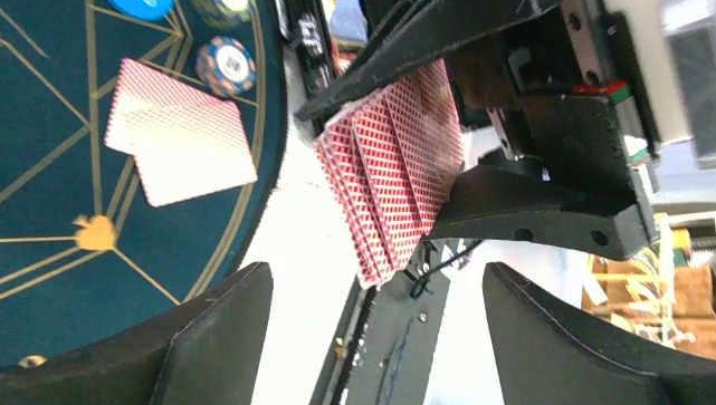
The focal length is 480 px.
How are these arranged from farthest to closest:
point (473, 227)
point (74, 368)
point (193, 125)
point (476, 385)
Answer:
point (476, 385), point (193, 125), point (473, 227), point (74, 368)

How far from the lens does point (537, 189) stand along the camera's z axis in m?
0.199

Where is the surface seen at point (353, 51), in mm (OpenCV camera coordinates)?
(-4, -147, 470)

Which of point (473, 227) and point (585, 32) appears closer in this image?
point (585, 32)

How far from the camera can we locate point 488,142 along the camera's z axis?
0.642 metres

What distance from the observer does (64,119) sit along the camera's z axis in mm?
289

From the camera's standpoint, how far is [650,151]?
15.9 centimetres

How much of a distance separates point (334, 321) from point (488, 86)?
28.6 centimetres

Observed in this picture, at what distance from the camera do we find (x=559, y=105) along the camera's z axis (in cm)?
17.3

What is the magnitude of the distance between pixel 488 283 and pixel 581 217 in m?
0.056

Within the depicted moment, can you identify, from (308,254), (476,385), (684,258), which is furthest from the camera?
(684,258)

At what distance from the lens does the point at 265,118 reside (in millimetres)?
401

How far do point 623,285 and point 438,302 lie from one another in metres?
3.235

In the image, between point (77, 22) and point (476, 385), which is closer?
point (77, 22)

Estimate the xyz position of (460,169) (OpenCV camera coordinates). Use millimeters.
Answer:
(53, -17, 245)

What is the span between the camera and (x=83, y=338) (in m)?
0.279

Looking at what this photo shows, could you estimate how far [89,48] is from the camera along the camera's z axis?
30.5 cm

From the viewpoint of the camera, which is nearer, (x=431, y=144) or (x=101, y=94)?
(x=431, y=144)

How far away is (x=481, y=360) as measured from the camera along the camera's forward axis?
2.015 ft

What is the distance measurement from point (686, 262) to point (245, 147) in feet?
13.816

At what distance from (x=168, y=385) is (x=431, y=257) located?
1.594 feet

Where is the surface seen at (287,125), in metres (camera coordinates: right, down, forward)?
(-0.060, -0.066, 0.418)

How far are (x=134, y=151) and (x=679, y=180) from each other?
43.4 cm
